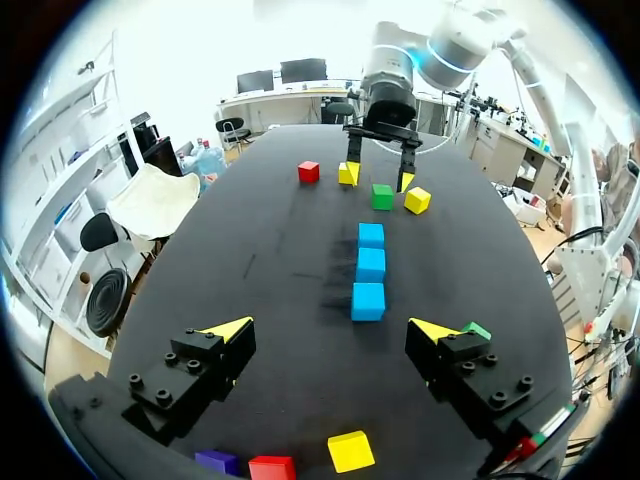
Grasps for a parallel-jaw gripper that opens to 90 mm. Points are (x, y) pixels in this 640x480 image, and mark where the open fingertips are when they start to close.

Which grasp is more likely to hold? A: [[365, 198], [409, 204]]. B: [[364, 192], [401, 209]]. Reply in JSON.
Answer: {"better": "B", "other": "blocked"}

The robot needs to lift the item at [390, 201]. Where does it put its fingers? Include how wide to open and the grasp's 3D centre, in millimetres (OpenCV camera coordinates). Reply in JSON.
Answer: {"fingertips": [[365, 200], [395, 201]], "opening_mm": 53, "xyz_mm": [85, -72, 340]}

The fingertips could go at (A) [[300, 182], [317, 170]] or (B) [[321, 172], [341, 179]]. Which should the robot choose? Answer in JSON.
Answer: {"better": "A", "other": "slips"}

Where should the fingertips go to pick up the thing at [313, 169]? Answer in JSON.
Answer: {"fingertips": [[294, 177], [324, 174]]}

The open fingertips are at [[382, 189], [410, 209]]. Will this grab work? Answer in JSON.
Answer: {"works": false, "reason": "finger_hits_object"}

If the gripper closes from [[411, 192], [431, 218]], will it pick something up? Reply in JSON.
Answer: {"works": true}

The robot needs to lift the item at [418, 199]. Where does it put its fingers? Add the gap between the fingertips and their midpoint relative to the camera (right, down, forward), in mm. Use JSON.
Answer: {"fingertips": [[395, 199], [436, 211]], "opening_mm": 74, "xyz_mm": [147, -67, 334]}

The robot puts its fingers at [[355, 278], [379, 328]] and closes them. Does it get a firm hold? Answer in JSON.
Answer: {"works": false, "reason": "blocked"}

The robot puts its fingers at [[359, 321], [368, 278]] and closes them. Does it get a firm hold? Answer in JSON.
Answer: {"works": false, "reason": "blocked"}

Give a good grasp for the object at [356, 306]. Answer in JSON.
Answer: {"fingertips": [[340, 306], [389, 306]]}

